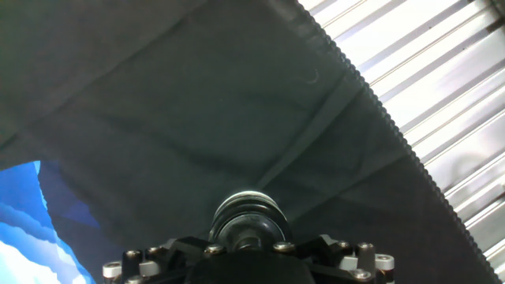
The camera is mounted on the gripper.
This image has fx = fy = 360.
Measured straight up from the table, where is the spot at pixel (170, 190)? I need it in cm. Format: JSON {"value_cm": 0.0}
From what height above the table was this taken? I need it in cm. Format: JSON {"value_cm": 37.1}
